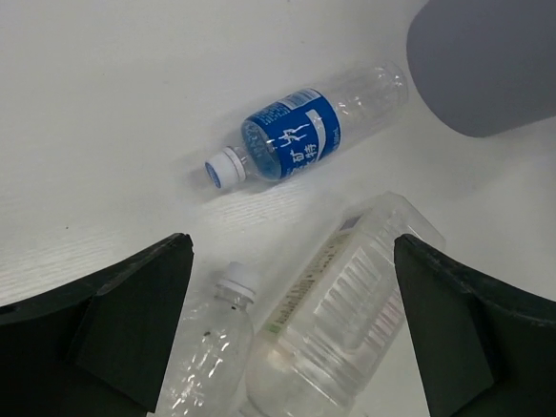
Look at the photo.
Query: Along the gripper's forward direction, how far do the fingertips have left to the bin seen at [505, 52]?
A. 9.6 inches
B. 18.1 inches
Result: A. 9.6 inches
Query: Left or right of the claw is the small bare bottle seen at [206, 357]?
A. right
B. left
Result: B. left
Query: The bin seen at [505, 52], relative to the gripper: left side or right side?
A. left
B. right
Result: B. right
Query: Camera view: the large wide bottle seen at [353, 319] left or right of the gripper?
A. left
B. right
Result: B. right
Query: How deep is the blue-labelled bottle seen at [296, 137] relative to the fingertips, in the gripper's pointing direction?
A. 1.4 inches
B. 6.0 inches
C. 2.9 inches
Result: B. 6.0 inches
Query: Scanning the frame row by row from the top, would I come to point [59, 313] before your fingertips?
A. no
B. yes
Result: A. no
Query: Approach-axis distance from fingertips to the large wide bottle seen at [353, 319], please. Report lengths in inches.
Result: 0.9 inches
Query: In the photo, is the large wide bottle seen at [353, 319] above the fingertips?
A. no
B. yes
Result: A. no
